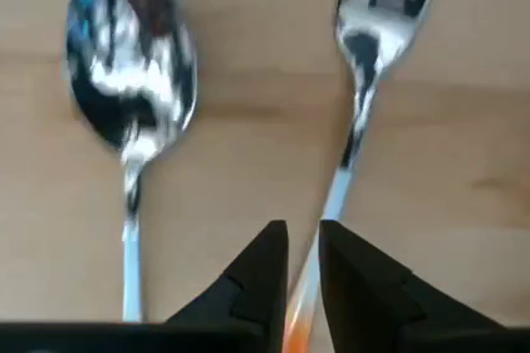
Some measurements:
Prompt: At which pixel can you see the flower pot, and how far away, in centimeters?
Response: No flower pot visible

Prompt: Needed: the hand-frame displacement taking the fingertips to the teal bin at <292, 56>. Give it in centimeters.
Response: Not in frame

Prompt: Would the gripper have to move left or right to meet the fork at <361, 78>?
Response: right

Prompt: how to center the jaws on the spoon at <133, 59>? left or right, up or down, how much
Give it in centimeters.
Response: 4 to the left, then 5 up

